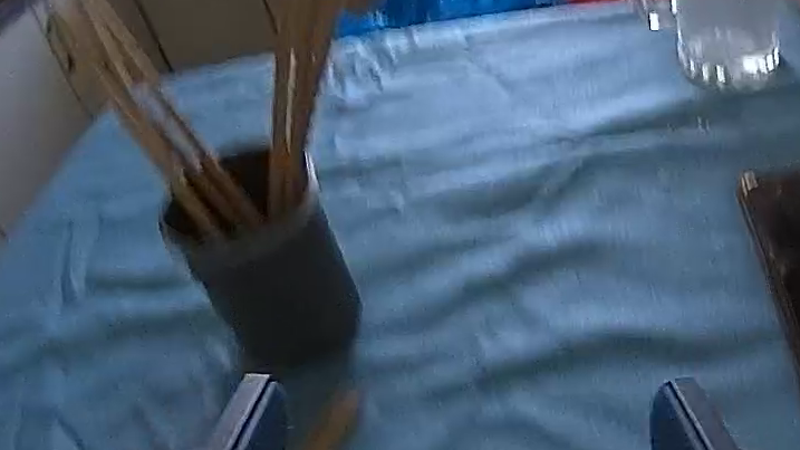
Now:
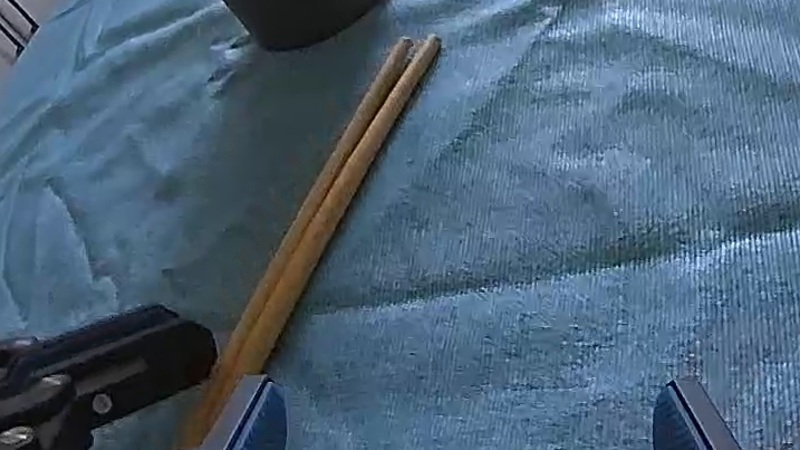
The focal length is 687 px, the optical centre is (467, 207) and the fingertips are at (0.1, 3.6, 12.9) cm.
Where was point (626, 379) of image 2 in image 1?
out of view
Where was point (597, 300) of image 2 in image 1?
out of view
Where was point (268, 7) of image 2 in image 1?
[260, 336]
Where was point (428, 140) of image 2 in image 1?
out of view
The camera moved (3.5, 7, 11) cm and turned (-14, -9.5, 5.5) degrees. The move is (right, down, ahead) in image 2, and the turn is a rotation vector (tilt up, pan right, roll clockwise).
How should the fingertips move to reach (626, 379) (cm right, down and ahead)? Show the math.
Match in image 1: out of view, so can't triangulate
Depth by eye: about 14.2 cm
Right of the camera: about 3.4 cm
Down from the camera: about 3.7 cm
Offset = (right, down, depth) - fingertips = (3.4, 3.7, 14.2) - (0.1, 3.6, 12.9) = (3.3, 0.1, 1.3) cm
If I closed now, would that point be between the fingertips? maybe
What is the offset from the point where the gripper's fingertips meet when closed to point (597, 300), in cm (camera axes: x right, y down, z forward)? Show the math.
Match in image 1: out of view, so can't triangulate
Depth by eye: about 15.7 cm
Right of the camera = (x - centre x) * depth / focal length = (597 - 467) * 15.7 / 687 = 3.0 cm
Down from the camera = (y - centre y) * depth / focal length = (300 - 207) * 15.7 / 687 = 2.1 cm
Offset = (right, down, depth) - fingertips = (3.0, 2.1, 15.7) - (0.1, 3.6, 12.9) = (2.9, -1.5, 2.8) cm
If I closed now, would that point be between the fingertips? no
